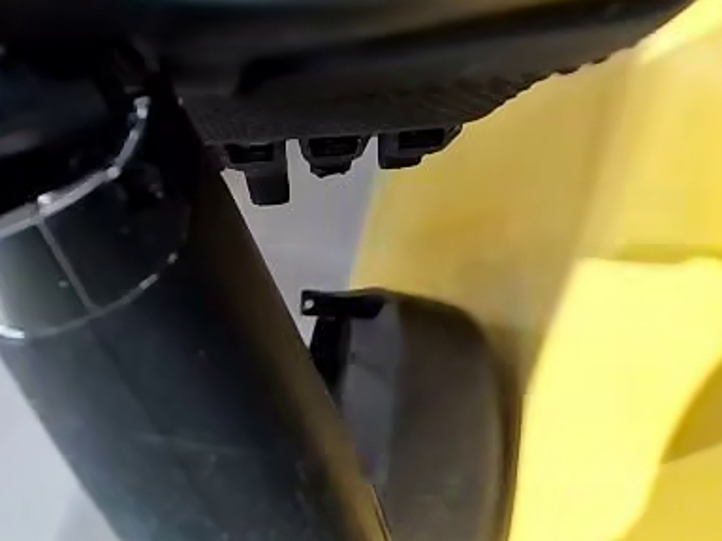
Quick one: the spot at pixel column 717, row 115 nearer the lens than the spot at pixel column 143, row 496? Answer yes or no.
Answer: no
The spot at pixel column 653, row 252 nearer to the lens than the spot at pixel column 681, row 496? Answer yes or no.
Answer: no
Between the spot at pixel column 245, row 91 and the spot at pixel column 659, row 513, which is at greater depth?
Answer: I think the spot at pixel column 659, row 513.
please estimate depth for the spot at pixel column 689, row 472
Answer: Around 14.3 centimetres.
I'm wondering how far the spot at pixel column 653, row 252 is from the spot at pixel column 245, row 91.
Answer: Roughly 14.4 centimetres in a straight line.
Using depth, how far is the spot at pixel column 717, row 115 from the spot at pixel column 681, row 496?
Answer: Somewhere around 9.7 centimetres.
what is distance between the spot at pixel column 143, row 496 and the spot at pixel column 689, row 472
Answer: That's roughly 13.2 centimetres.
